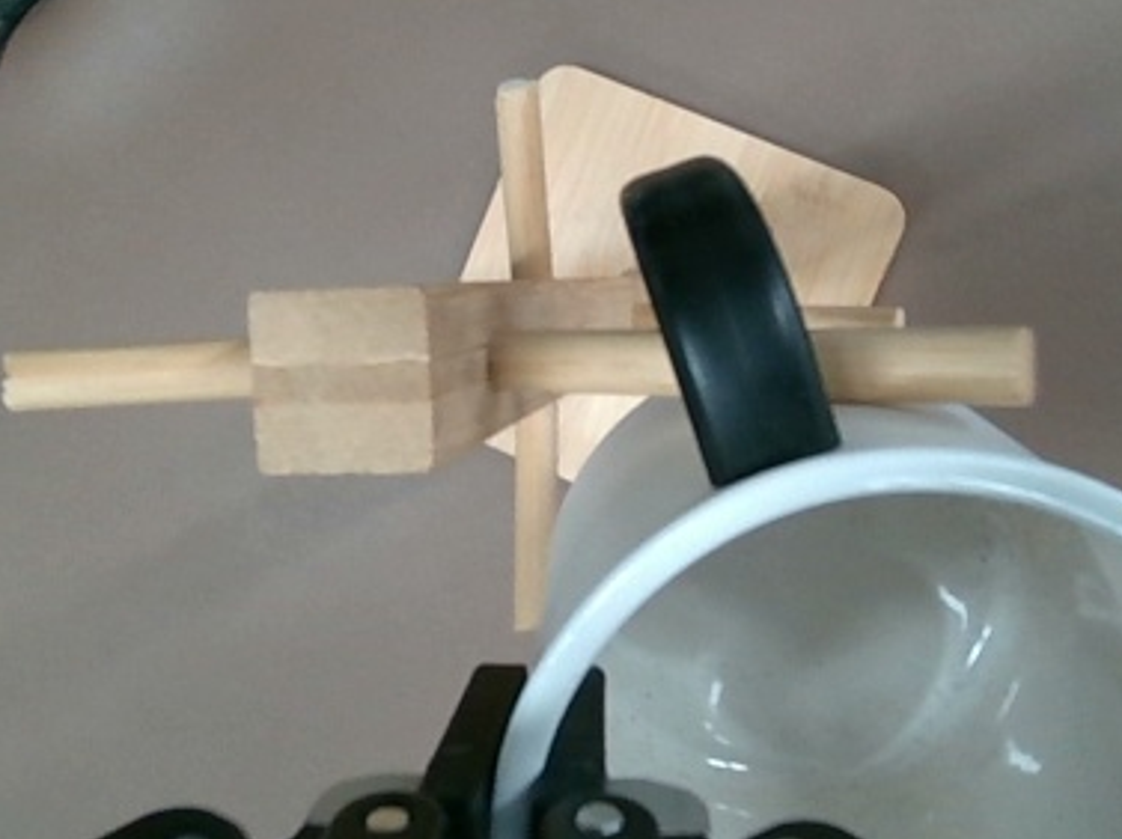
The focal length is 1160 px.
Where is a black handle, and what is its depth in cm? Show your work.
Location: (742, 352)
Edges: (679, 167), (779, 466)
Size in pixels = √((779 - 679)² + (466 - 167)²) = 315 px
Actual size ≈ 3.8 cm
Distance = focal length × actual size / size in pixels = 1160 × 3.8 / 315 = 14.0 cm
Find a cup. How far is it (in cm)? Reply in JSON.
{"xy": [879, 623], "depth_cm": 21.3}
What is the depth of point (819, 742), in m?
0.215
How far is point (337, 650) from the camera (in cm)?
52.4
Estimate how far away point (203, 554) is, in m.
0.533
